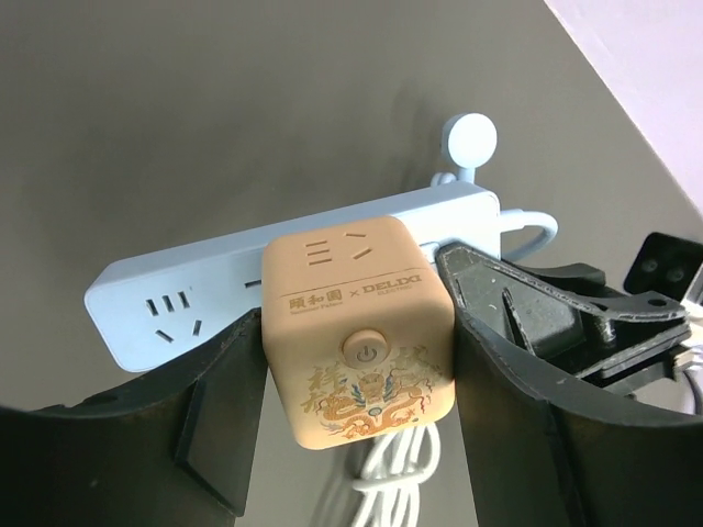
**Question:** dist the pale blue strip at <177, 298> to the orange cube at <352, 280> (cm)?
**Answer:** 8.3 cm.

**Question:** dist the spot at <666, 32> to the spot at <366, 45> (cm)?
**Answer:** 29.2 cm.

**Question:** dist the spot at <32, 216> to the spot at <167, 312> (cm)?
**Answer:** 9.0 cm.

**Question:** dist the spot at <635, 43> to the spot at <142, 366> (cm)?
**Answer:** 49.1 cm.

